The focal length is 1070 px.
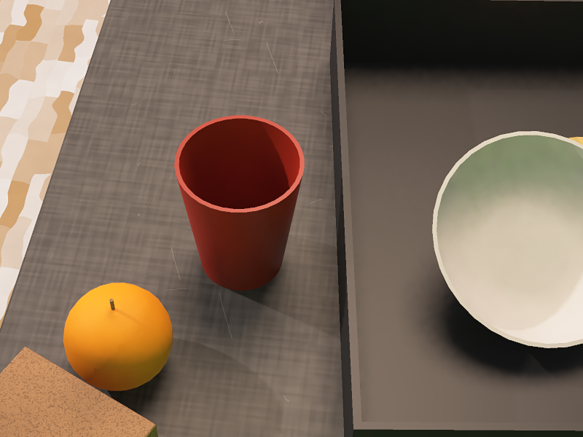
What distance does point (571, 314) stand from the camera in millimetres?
768

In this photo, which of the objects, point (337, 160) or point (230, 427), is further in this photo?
point (337, 160)

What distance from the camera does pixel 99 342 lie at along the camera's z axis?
690mm

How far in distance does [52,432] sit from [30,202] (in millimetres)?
1272

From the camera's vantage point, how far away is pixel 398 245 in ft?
2.68

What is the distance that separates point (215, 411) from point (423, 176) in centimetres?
26.4

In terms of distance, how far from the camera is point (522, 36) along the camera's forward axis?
0.92 meters

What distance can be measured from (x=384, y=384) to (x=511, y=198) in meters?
0.17

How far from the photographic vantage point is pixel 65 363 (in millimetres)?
750

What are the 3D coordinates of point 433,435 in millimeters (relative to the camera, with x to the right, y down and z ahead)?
(86, 131, 646)

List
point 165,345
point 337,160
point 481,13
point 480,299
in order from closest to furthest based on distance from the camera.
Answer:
point 165,345 → point 480,299 → point 337,160 → point 481,13

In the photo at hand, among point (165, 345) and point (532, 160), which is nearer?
point (165, 345)

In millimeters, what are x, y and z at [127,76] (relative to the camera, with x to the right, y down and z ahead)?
(-142, -124, 930)

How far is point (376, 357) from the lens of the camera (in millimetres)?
754

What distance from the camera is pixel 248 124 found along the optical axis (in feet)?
2.48

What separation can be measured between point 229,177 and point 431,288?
0.17m

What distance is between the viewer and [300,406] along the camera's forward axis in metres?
0.73
